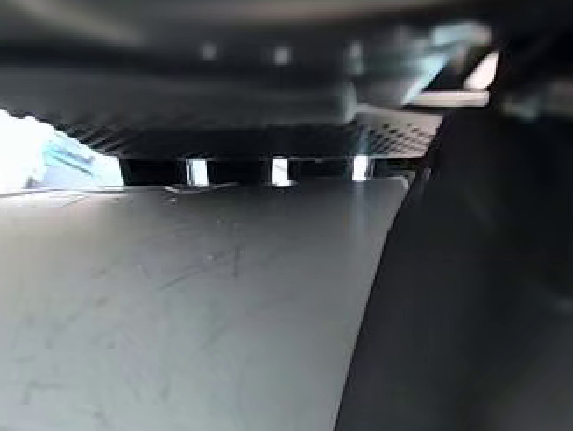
<question>Could you estimate how far the spot at (77, 291) is from the camera? Reply in plain English.</question>
<answer>7.6 cm.</answer>
<question>depth of the spot at (174, 333)
Reply in plain English.</question>
<answer>Its depth is about 7.0 cm.</answer>
<question>please estimate depth for the spot at (172, 144)
Reply in plain English.</question>
<answer>The camera is 7.9 cm from the spot at (172, 144).</answer>
<question>Depth reading at the spot at (284, 230)? Reply in plain English.</question>
<answer>The camera is 7.6 cm from the spot at (284, 230).</answer>
<question>distance from the spot at (172, 144) to the spot at (174, 333)? Reply in plain English.</question>
<answer>About 2.8 cm, straight-line.</answer>
